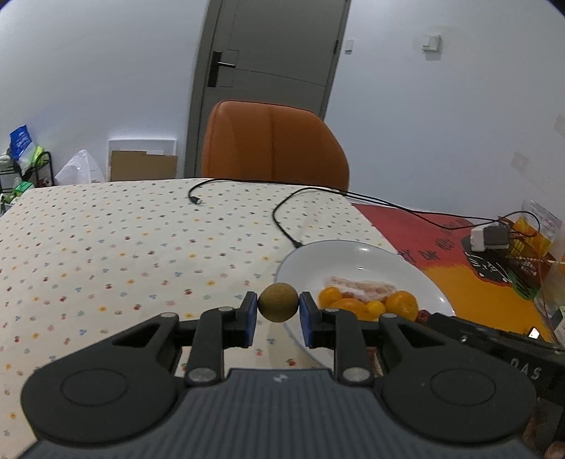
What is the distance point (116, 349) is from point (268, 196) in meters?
0.45

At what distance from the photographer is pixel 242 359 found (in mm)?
202

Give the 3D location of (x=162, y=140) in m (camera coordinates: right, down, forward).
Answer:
(-0.733, -0.597, 1.445)

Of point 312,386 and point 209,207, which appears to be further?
point 209,207

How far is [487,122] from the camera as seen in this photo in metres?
0.61

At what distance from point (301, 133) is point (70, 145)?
1552 mm

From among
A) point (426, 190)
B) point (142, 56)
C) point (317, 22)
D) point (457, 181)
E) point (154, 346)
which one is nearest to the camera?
point (154, 346)

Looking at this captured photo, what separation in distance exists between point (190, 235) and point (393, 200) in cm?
101.3

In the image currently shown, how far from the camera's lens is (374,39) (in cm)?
108.2

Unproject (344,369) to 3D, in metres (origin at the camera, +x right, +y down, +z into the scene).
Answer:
(0.017, 0.036, 0.063)

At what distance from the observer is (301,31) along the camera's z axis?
1.30 meters

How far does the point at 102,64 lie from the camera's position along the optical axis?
3.447 feet

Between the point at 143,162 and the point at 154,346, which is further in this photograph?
the point at 143,162

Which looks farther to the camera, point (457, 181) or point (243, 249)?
point (457, 181)

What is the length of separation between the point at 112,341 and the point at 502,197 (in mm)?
926

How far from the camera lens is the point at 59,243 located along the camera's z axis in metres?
0.26

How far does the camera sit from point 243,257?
12.67 inches

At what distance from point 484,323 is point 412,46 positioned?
1.18m

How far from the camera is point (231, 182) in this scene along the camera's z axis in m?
0.51

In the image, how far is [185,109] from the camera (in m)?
1.41

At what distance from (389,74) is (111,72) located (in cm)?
156.9

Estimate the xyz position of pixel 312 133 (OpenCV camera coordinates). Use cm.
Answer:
(9.5, -30.3, 73.0)

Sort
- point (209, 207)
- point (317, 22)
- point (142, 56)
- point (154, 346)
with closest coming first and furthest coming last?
1. point (154, 346)
2. point (209, 207)
3. point (142, 56)
4. point (317, 22)
